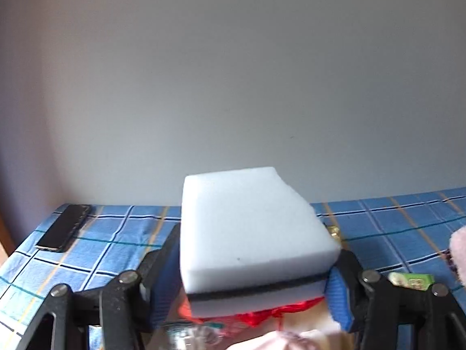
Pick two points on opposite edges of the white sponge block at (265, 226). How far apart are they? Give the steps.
Actual size ≈ 5.8 cm
Edge pixels: (180, 236), (320, 221)
Size in pixels = √((320 − 180)² + (236 − 221)²) = 141 px
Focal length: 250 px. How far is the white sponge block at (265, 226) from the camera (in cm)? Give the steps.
Depth = focal length × actual size / size in pixels = 250 × 5.8 / 141 = 10.3 cm
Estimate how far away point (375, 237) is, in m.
0.375
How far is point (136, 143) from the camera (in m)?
0.455
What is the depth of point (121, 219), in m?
0.440
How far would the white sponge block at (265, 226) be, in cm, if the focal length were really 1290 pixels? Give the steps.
Depth = focal length × actual size / size in pixels = 1290 × 5.8 / 141 = 53.1 cm
